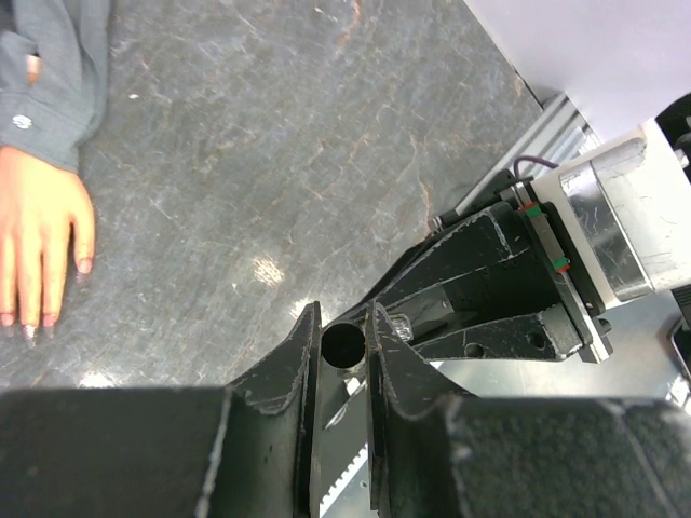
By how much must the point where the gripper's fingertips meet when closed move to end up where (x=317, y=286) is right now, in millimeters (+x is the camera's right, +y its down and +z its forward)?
(-39, 13, 364)

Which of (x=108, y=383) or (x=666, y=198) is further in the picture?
(x=108, y=383)

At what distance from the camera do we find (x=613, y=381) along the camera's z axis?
67.8cm

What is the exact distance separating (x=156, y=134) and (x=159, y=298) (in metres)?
0.181

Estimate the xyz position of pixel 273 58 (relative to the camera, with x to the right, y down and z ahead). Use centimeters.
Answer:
(-9.8, -25.3, 52.7)

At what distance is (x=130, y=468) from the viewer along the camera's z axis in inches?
1.22

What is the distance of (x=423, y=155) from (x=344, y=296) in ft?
0.758

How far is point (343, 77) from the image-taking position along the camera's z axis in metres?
0.562

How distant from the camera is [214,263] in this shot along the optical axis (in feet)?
1.545

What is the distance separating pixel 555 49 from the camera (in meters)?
0.660

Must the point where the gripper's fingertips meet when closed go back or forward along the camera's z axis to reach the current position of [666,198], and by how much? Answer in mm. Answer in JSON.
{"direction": "back", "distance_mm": 41}

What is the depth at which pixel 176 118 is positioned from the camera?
474 millimetres

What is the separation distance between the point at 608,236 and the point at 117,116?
1.599 ft

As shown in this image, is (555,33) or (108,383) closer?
(108,383)

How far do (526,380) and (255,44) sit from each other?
58.6 centimetres

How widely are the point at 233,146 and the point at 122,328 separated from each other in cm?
23.4

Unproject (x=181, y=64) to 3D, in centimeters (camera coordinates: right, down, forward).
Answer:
(-19.6, -22.6, 48.3)

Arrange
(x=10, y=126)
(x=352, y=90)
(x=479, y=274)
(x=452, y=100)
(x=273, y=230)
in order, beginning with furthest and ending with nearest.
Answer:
(x=452, y=100) > (x=352, y=90) > (x=273, y=230) > (x=10, y=126) > (x=479, y=274)

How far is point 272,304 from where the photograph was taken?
49.0 centimetres

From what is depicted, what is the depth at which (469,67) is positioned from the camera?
64.8 cm

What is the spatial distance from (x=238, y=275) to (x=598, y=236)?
1.345 ft

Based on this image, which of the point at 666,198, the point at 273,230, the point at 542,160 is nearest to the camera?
the point at 666,198

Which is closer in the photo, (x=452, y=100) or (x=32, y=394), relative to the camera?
(x=32, y=394)

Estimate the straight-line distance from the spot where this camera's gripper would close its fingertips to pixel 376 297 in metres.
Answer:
0.065

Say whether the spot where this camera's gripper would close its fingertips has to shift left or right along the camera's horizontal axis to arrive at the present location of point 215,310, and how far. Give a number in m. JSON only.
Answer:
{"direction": "left", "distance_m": 0.148}

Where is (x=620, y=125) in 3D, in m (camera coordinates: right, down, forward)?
(0.449, -0.225, 0.700)

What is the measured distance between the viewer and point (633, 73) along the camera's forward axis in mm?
623
